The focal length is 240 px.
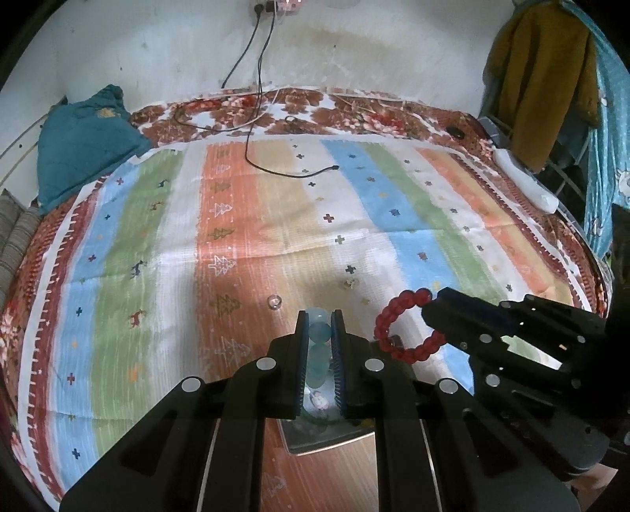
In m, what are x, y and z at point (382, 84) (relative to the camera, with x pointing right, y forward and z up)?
(0.285, 0.844, 0.780)

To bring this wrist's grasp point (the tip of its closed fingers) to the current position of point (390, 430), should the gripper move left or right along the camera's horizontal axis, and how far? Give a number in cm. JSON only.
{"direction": "right", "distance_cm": 1.8}

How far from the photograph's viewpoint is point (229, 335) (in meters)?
0.272

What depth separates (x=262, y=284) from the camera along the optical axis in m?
0.332

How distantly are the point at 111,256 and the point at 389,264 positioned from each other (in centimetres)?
48.2

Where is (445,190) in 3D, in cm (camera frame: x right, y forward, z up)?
(35.0, 58.4, 19.3)

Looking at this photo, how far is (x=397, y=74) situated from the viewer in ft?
2.642

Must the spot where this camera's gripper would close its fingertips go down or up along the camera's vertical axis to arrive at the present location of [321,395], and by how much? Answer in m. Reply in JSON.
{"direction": "down", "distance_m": 0.120}

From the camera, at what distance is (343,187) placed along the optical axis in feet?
1.644

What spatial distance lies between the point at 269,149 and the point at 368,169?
257 millimetres

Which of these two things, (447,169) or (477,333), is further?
(447,169)

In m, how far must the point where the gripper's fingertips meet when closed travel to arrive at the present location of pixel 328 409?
0.171

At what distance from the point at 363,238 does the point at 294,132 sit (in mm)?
462

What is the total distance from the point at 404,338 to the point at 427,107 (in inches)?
44.84

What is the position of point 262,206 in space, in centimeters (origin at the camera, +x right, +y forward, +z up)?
(-10.3, 43.1, 9.9)

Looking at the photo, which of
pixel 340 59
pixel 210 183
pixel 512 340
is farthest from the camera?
pixel 340 59

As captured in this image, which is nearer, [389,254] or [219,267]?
[219,267]

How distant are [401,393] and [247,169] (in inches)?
20.99

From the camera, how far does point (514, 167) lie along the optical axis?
0.757 m

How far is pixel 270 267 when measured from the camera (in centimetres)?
35.2

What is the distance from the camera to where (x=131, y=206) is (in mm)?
386

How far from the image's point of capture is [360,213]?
1.488ft

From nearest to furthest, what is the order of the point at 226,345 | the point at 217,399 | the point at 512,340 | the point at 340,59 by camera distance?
the point at 217,399 < the point at 226,345 < the point at 512,340 < the point at 340,59

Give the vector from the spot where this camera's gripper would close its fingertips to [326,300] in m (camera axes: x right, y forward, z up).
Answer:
(0.010, 0.202, -0.022)

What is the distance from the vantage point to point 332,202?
0.465 meters

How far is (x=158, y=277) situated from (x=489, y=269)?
0.606 metres
